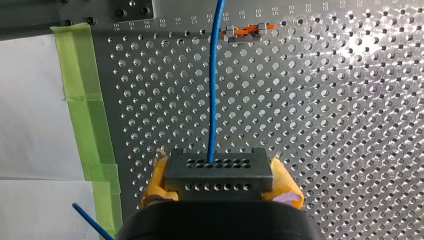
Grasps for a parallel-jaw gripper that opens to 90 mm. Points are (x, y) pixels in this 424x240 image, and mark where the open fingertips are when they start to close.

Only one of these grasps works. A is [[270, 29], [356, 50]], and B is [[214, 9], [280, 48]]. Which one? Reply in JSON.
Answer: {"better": "B", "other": "finger_hits_object"}

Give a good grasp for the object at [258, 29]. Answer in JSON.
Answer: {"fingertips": [[246, 50], [247, 11]]}

